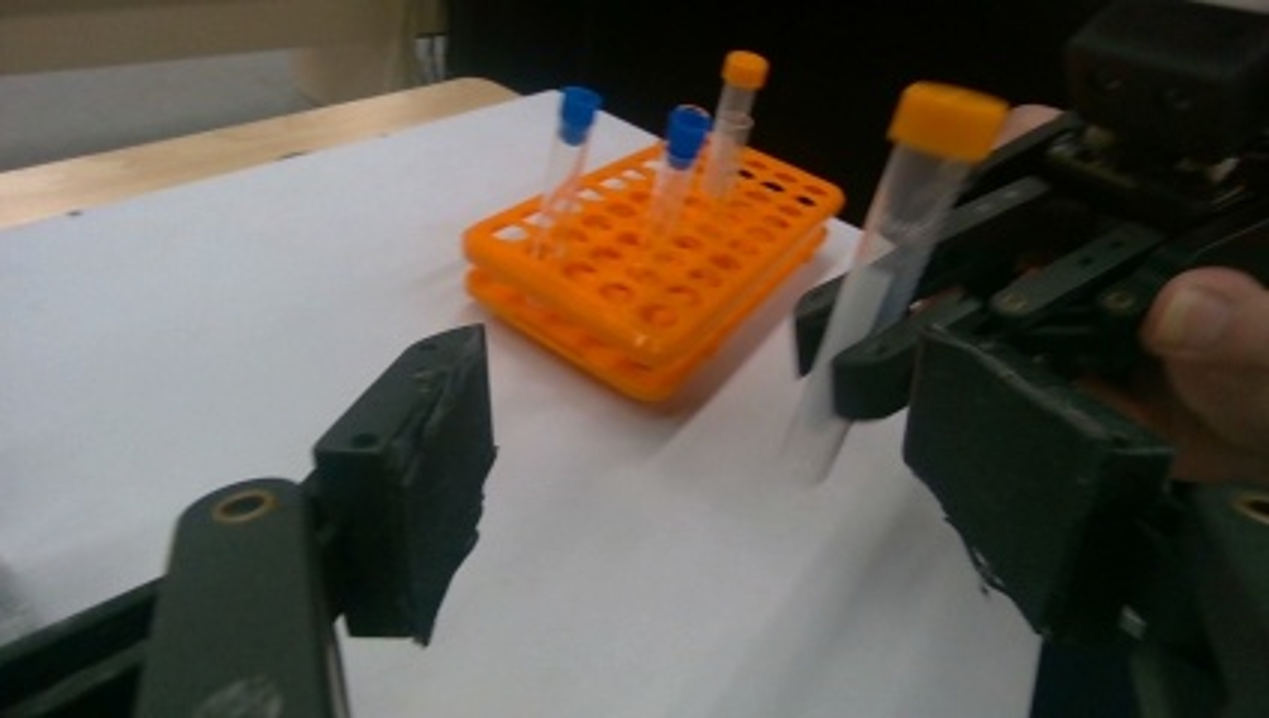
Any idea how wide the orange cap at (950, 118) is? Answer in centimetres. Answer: 2.0 cm
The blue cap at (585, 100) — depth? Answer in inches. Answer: 10.6 in
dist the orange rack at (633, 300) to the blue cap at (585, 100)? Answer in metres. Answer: 0.088 m
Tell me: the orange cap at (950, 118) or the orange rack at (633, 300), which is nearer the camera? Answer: the orange cap
